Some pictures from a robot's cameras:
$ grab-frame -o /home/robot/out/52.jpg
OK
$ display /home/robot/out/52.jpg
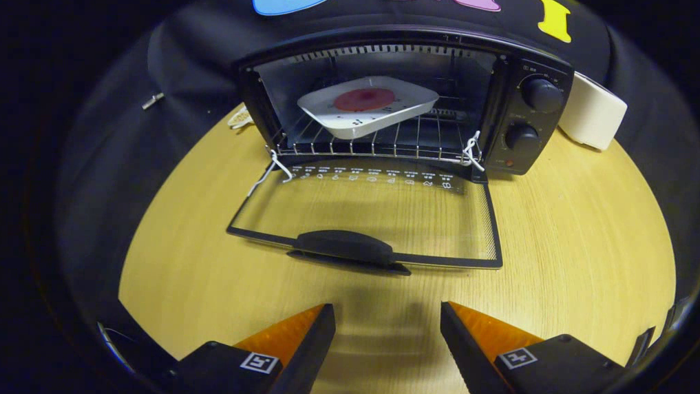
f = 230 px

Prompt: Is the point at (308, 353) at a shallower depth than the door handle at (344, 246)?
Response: yes

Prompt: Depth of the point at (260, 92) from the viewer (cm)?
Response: Roughly 21.6 cm from the viewpoint.

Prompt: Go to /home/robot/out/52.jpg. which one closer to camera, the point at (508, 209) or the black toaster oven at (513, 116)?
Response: The black toaster oven at (513, 116) is closer to the camera.

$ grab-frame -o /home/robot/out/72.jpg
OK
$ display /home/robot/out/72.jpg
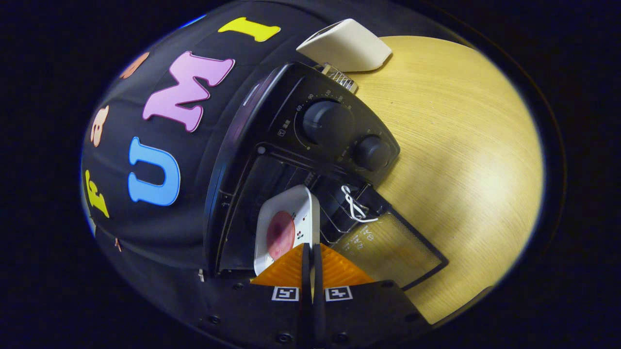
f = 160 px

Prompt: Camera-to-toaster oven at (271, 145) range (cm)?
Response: Estimated at 10.3 cm.

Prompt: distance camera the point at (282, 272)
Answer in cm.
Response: About 9.3 cm.

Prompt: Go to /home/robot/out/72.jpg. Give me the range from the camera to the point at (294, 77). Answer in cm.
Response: About 8.2 cm.

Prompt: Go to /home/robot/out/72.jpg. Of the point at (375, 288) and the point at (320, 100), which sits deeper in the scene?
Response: The point at (320, 100) is more distant.

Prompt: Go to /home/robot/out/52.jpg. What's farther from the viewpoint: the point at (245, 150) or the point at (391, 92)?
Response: The point at (245, 150) is more distant.

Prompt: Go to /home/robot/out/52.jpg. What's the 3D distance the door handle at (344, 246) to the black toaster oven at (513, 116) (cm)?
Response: Roughly 20.3 cm in a straight line.

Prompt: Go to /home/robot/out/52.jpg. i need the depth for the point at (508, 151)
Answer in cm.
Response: I'd say 19.1 cm.

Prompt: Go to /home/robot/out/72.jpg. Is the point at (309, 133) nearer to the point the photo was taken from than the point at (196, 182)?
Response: yes

